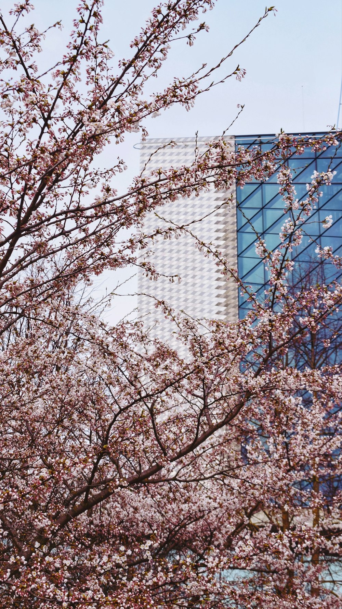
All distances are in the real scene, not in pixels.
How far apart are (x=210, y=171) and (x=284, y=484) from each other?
4257 millimetres

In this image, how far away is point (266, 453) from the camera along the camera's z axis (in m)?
6.14

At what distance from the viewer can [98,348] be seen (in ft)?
13.6

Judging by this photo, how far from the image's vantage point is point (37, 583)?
2760mm

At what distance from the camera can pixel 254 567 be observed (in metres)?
6.09

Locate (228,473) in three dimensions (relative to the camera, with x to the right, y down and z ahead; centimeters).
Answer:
(81, 236, 606)

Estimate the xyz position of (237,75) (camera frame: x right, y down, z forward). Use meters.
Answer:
(0.43, -1.46, 2.77)

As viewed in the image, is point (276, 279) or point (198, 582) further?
point (276, 279)

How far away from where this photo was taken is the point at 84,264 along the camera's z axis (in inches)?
134

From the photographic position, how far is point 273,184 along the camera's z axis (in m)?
19.8

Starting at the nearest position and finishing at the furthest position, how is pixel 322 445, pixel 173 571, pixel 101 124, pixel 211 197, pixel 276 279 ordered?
pixel 101 124 < pixel 276 279 < pixel 173 571 < pixel 322 445 < pixel 211 197

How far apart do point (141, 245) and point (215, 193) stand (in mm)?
18410

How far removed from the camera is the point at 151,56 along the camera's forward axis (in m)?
2.88

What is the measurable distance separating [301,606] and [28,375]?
363 cm

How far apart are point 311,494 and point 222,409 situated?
2019mm

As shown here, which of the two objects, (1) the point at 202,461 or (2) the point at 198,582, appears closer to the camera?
(2) the point at 198,582

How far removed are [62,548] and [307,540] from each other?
247cm

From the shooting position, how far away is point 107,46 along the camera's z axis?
111 inches

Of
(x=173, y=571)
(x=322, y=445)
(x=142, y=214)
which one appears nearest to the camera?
(x=142, y=214)

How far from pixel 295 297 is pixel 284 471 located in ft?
7.12

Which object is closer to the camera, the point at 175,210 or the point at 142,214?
the point at 142,214

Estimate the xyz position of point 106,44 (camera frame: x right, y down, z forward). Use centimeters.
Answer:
(-42, -169, 281)

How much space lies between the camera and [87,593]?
278cm
